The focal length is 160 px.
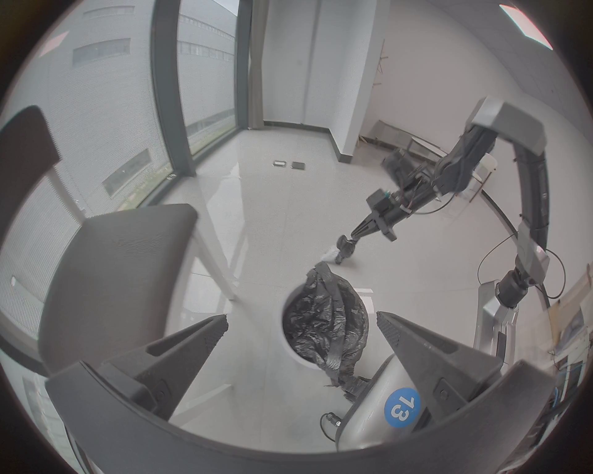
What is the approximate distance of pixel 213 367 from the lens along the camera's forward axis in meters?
0.408

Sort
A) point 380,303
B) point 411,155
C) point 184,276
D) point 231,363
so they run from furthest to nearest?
1. point 411,155
2. point 380,303
3. point 231,363
4. point 184,276

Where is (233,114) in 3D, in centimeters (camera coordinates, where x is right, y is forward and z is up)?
(-88.0, 180.4, 173.2)

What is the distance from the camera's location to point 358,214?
39.82 inches

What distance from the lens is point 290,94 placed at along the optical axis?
1910mm

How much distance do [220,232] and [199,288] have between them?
31.4 centimetres

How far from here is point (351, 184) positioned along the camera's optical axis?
1.263 m

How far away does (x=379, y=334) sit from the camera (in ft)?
1.775

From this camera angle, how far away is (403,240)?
35.58 inches

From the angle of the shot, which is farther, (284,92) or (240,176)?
(284,92)

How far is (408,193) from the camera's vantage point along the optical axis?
28.2 cm

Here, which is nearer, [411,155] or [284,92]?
[284,92]

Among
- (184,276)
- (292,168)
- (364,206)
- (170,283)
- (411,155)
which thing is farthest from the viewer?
(411,155)

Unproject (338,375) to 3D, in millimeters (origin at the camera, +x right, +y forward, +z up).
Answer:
(88, 264, -289)

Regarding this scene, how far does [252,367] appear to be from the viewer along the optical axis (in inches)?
16.96

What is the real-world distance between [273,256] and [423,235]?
3.440 ft

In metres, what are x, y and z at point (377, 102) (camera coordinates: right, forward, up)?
(1.251, 1.828, 2.071)

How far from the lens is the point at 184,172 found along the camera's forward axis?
1.063 meters

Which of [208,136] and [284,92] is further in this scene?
[284,92]

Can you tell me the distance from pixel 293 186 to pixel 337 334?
1004 mm

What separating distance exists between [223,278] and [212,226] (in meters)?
0.449

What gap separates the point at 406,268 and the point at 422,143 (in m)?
1.788

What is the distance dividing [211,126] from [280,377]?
2.106 m
